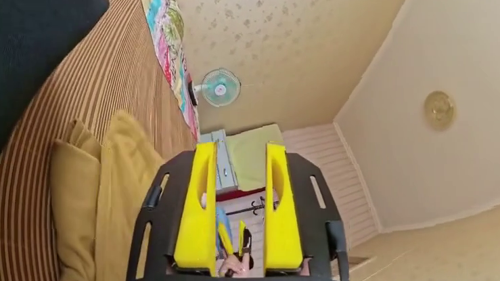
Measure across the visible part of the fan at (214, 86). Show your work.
Physical size ≈ 35.2 cm
Edge pixels: (209, 72), (221, 106)
Size in the image = sqrt((221 - 209)^2 + (106 - 72)^2) = 36 px
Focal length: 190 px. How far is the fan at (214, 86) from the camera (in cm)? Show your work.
Depth = focal length * physical size / size in the image = 190 * 35.2 / 36 = 185.8 cm
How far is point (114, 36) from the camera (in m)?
0.34
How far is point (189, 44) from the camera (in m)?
1.57
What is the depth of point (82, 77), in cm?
22.5
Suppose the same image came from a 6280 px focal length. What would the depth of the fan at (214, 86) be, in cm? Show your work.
Depth = focal length * physical size / size in the image = 6280 * 35.2 / 36 = 6140.4 cm
